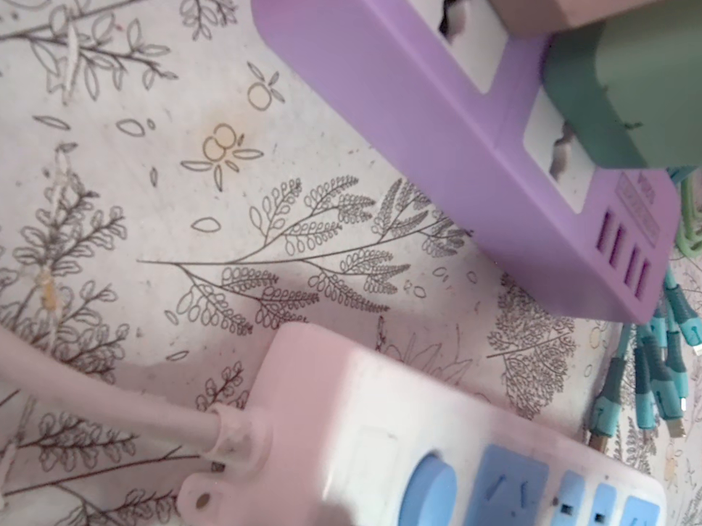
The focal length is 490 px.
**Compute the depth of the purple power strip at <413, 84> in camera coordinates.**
0.106 metres from the camera.

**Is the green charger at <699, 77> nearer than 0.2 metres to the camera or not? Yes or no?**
yes

